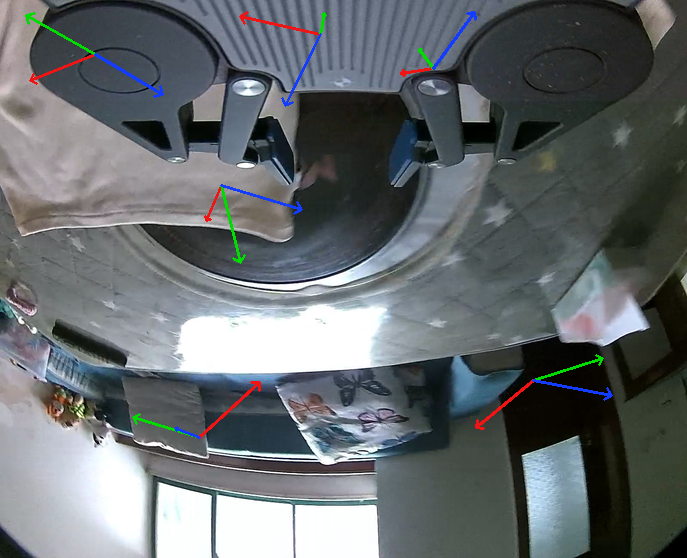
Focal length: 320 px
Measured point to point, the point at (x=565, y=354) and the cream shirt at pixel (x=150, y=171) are 244 cm apart.
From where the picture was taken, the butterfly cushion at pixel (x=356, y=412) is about 128 cm away.
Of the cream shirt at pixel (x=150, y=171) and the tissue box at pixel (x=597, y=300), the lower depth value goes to the cream shirt.
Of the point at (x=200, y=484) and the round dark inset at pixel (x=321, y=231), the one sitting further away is the point at (x=200, y=484).
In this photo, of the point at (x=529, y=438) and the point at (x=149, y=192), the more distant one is the point at (x=529, y=438).
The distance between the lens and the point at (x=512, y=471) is 130 cm.
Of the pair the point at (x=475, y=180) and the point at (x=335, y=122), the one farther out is the point at (x=475, y=180).
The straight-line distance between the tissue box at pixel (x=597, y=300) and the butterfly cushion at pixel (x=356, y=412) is 122 cm.
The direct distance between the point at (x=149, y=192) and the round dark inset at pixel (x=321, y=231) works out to 14 cm.
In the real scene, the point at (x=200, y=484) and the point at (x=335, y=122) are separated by 289 cm, point to point.
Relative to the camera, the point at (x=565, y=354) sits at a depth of 175 cm.
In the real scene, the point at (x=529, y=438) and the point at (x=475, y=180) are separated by 207 cm, point to point.
